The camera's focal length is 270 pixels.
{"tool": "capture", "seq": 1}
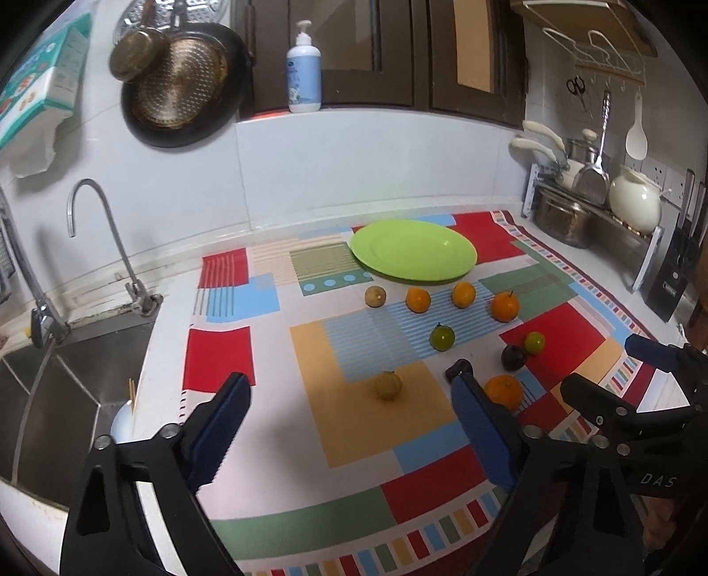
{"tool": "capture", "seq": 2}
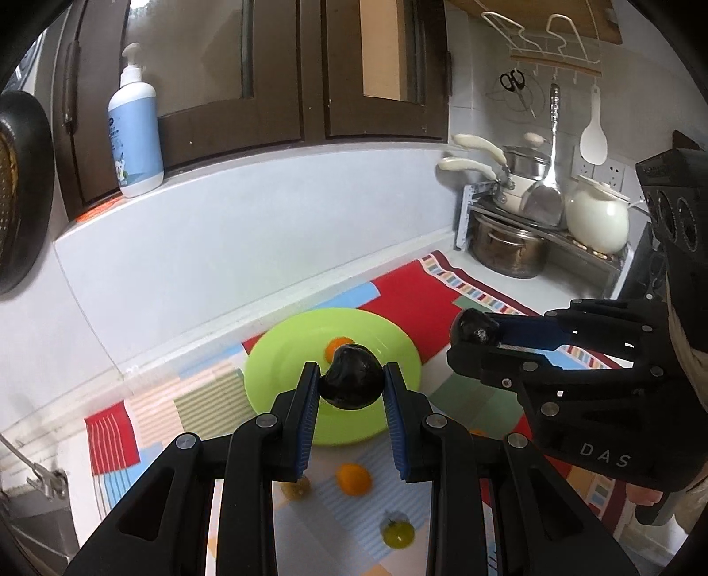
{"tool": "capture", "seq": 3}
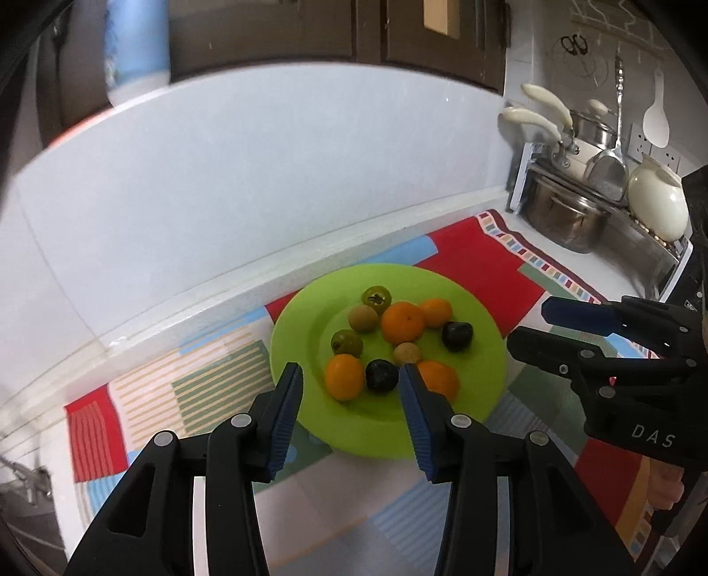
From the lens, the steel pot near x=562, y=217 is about 0.379 meters away.
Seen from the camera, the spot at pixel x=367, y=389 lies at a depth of 0.220 meters.
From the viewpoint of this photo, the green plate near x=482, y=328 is 0.250 meters away.
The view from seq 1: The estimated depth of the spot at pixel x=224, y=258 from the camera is 0.450 meters.
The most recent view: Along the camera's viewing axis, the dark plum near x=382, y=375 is 0.210 meters out.
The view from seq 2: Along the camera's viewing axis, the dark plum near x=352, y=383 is 0.105 meters out.
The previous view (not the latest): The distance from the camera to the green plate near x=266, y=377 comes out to 0.316 meters.
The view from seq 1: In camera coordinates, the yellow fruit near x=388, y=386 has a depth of 0.238 meters.
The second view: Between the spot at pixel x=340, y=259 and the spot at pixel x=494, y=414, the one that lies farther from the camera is the spot at pixel x=340, y=259.
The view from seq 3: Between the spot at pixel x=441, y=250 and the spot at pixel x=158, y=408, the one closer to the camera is the spot at pixel x=158, y=408.
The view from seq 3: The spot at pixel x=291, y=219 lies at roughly 0.261 meters from the camera.
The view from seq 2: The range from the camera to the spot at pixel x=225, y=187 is 0.271 meters.
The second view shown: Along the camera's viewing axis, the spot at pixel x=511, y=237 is 0.474 meters out.
